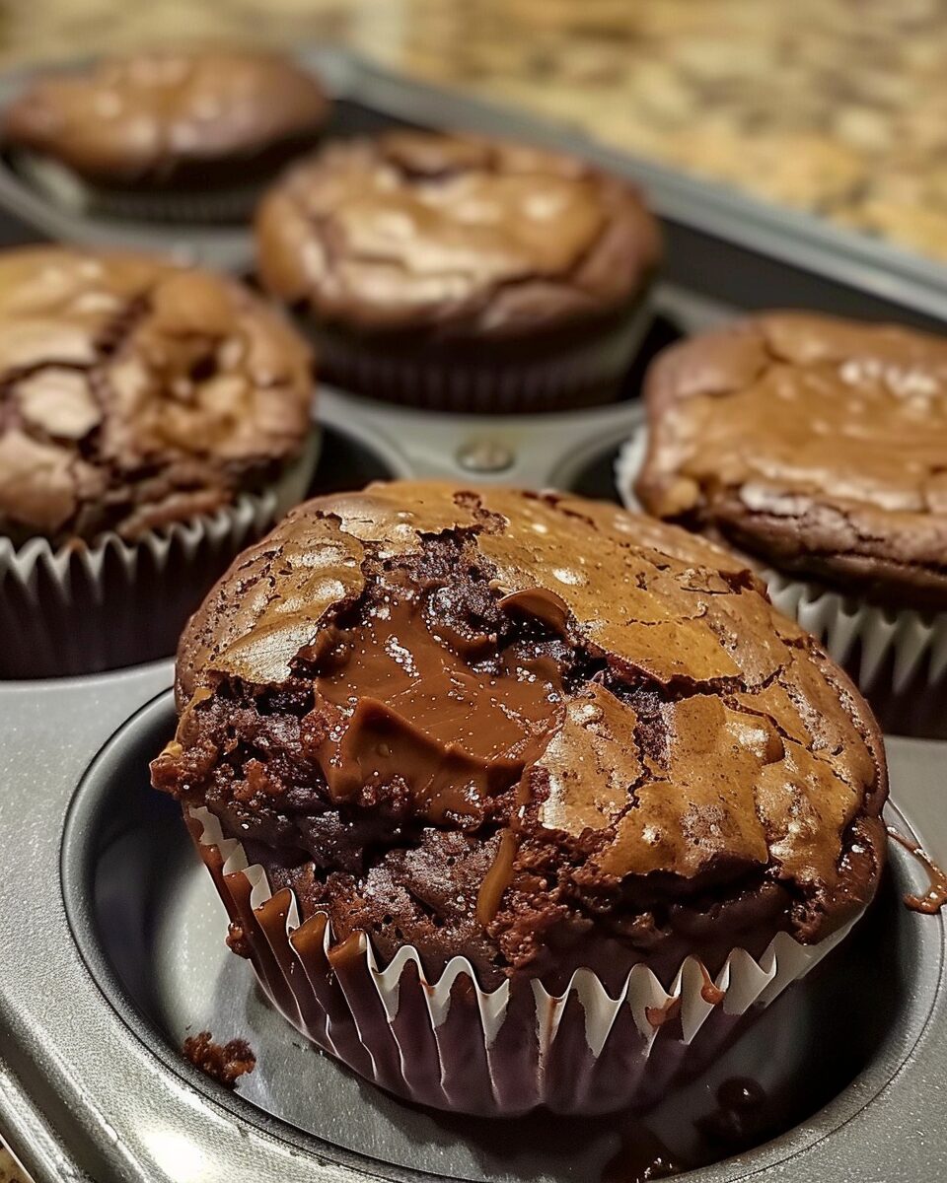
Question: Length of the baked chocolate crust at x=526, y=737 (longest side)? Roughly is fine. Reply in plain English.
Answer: Looks like 7 cm.

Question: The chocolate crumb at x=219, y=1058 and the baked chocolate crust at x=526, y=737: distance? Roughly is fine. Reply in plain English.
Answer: My estimate is 6 cm.

